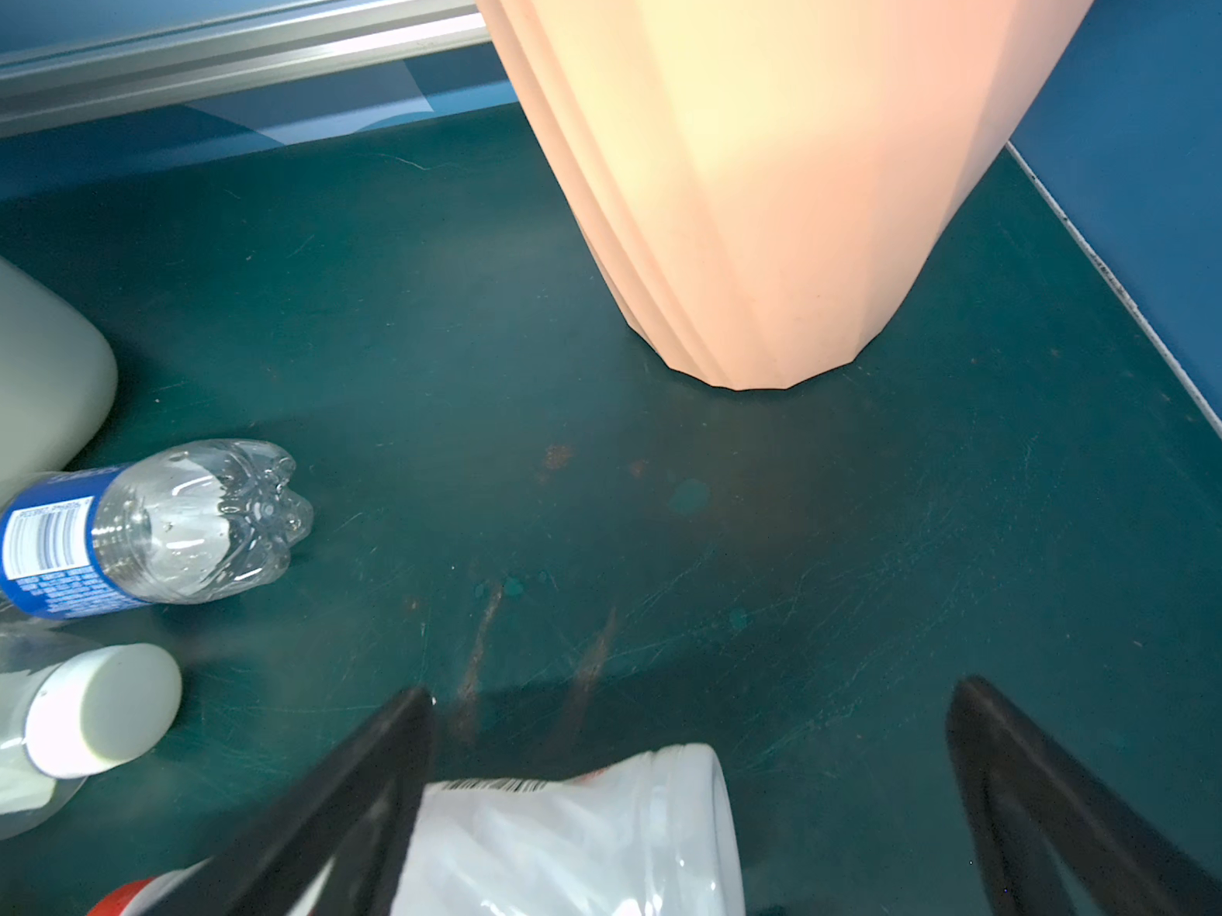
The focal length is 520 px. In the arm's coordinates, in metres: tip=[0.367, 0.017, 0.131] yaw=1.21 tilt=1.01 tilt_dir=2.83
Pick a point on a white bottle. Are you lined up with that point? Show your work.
White bottle: pixel (569, 839)
Spot straight below the gripper: (697, 730)
Error right in the image ≈ -0.034 m
Error up in the image ≈ -0.024 m
Image right, in the arm's axes = (cos(yaw), sin(yaw)) = (cos(1.21), sin(1.21)) = (0.353, 0.936)
Image up, in the arm's axes = (-sin(yaw), cos(yaw)) = (-0.936, 0.353)
Move = error right × image right + error up × image up = -0.034 × (0.353, 0.936) + (-0.024) × (-0.936, 0.353) = (0.010, -0.040) m
Target = tip + move = (0.367, 0.017) + (0.010, -0.040) = (0.377, -0.023) m
Length of the move = √(0.010² + (-0.040)²) = 0.041 m
Lined up (within 0.02 m)? 0.041 ≥ 0.02, so no
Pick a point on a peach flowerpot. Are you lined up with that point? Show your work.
Peach flowerpot: pixel (770, 188)
Spot straight below the gripper: (697, 730)
Error right in the image ≈ 0.030 m
Error up in the image ≈ 0.117 m
Image right, in the arm's axes = (cos(yaw), sin(yaw)) = (cos(1.21), sin(1.21)) = (0.353, 0.936)
Image up, in the arm's axes = (-sin(yaw), cos(yaw)) = (-0.936, 0.353)
Move = error right × image right + error up × image up = 0.030 × (0.353, 0.936) + 0.117 × (-0.936, 0.353) = (-0.099, 0.069) m
Target = tip + move = (0.367, 0.017) + (-0.099, 0.069) = (0.268, 0.086) m
Length of the move = √((-0.099)² + 0.069²) = 0.121 m
Lined up (within 0.02 m)? 0.121 ≥ 0.02, so no
